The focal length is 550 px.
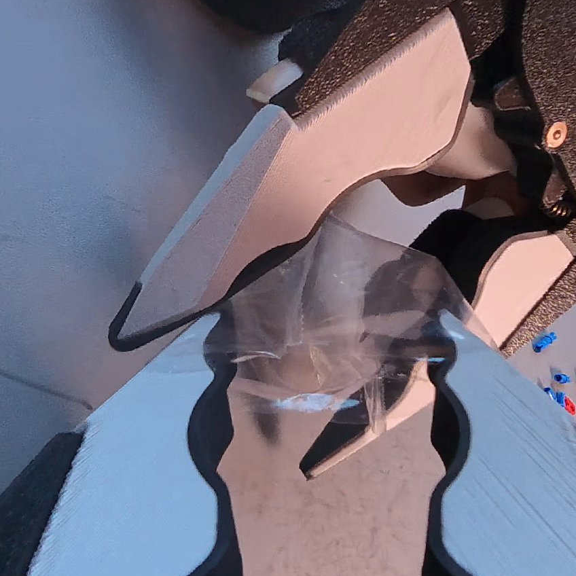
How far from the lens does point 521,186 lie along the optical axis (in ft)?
0.495

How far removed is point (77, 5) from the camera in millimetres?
182

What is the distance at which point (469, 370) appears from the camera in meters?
0.105

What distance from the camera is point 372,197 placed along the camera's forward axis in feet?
0.818

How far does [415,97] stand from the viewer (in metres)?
0.125

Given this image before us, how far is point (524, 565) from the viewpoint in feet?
0.207

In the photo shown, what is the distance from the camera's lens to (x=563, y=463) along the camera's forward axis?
79 mm
